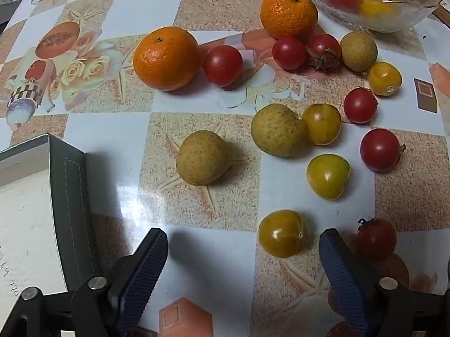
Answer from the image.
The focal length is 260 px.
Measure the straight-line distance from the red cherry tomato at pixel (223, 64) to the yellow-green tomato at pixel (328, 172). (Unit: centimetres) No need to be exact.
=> About 8 cm.
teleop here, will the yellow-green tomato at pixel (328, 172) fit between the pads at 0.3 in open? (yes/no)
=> no
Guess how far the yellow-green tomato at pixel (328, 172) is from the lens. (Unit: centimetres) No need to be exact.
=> It's roughly 12 cm from the lens.
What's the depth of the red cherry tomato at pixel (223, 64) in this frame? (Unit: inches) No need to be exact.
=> About 5 in from the camera.
